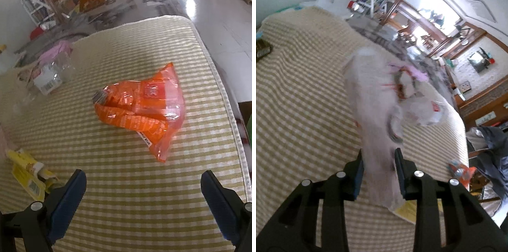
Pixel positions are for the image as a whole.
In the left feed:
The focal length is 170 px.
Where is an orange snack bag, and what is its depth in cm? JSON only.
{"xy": [143, 110], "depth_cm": 19.4}
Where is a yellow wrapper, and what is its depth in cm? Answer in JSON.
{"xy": [29, 171], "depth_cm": 18.2}
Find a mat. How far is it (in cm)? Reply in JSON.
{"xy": [143, 204], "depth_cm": 17.5}
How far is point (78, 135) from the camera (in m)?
0.249
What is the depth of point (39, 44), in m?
0.574
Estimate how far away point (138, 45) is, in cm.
31.9
